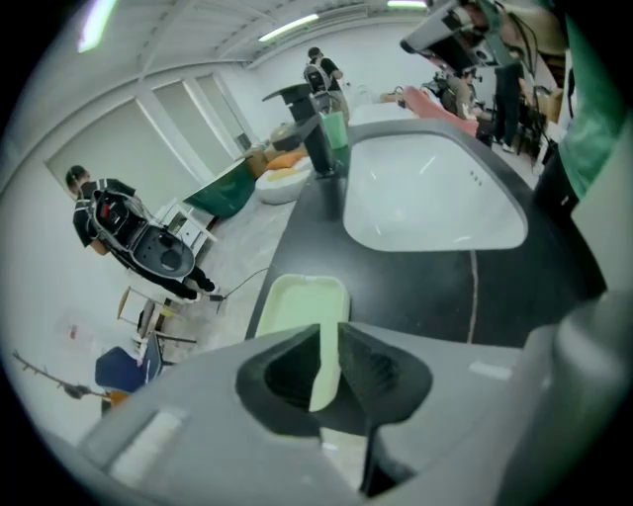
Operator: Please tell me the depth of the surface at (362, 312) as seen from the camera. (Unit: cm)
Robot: Roughly 14 centimetres from the viewpoint.
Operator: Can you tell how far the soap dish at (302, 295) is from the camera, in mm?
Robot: 170 millimetres or so.
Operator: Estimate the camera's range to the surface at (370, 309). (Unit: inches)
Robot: Roughly 5 inches from the viewpoint.
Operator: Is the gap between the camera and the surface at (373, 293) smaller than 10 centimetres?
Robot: No.
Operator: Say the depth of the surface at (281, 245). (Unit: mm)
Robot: 226 millimetres from the camera.
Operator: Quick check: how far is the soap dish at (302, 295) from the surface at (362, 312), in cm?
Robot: Close to 7 centimetres.
